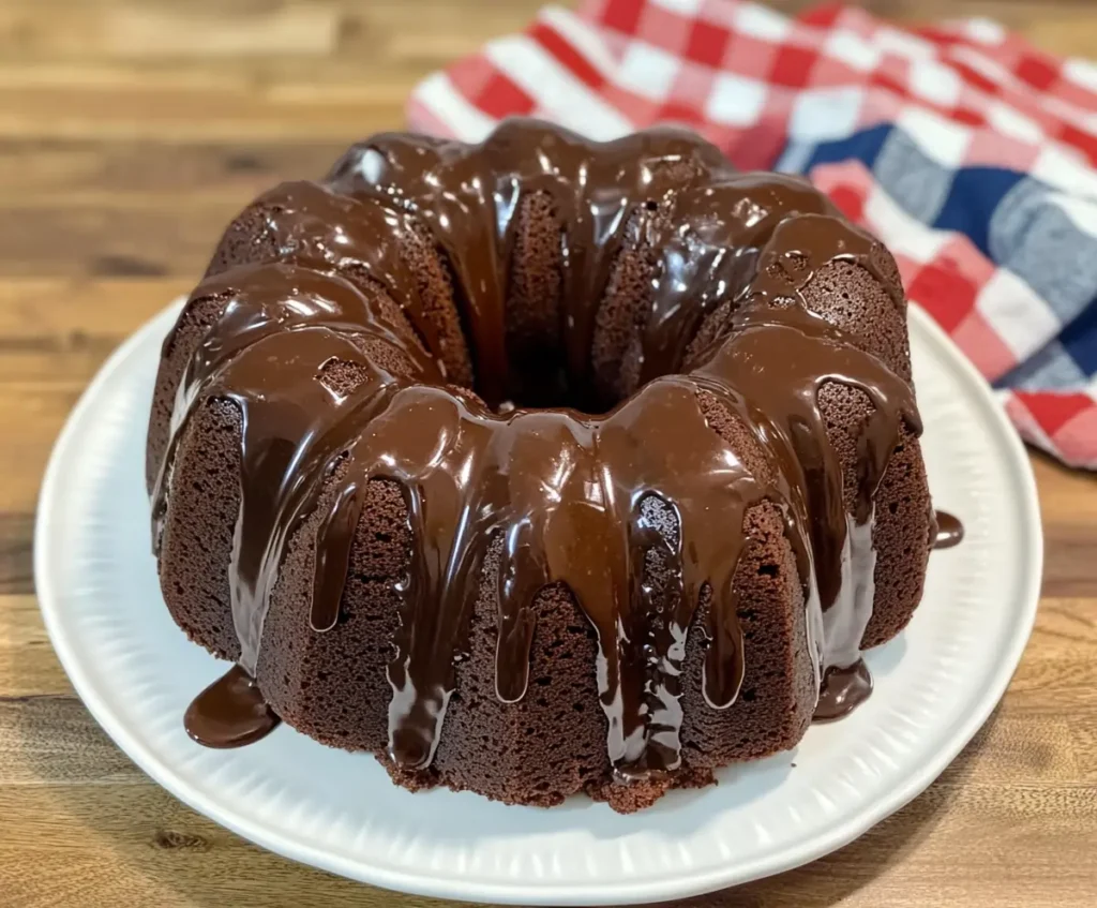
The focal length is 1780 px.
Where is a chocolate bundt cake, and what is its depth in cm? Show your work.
Location: (542, 461)
Edges: (147, 472), (920, 456)
Span in the image = √((920 - 147)² + (472 - 456)²) = 773 px
Real span ≈ 24.5 cm
Depth = focal length × real span / span in the image = 1780 × 24.5 / 773 = 56.4 cm
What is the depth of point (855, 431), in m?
0.562
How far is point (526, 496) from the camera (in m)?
0.528
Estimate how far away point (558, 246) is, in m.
0.663
